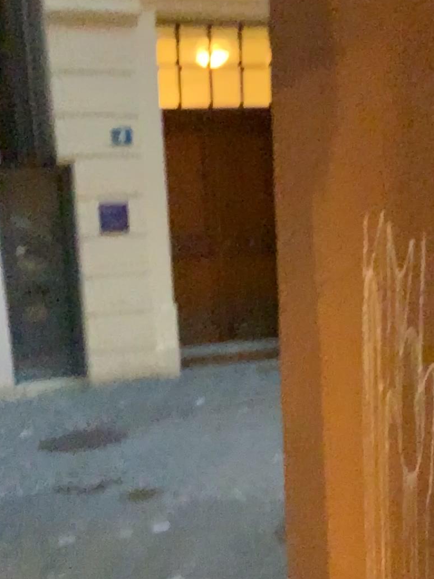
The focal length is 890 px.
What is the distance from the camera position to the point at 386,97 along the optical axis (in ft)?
6.09

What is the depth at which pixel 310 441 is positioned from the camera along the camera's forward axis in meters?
2.55

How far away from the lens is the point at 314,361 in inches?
97.1

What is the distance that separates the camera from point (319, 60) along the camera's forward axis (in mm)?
2297

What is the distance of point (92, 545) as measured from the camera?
181 inches

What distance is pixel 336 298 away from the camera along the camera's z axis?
227 centimetres

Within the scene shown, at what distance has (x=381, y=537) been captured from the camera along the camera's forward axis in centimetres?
199

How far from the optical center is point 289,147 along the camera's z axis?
2.55m
